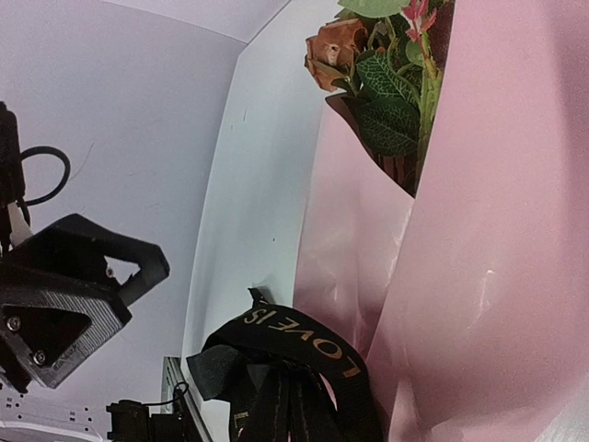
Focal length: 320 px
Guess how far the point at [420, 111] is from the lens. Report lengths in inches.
About 5.9 in.
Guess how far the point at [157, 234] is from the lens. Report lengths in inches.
About 23.7 in.
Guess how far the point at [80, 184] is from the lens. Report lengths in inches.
About 20.6 in.
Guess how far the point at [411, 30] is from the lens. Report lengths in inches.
About 4.9 in.
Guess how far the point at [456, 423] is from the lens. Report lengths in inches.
About 2.6 in.
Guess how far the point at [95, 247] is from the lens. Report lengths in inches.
About 5.7 in.
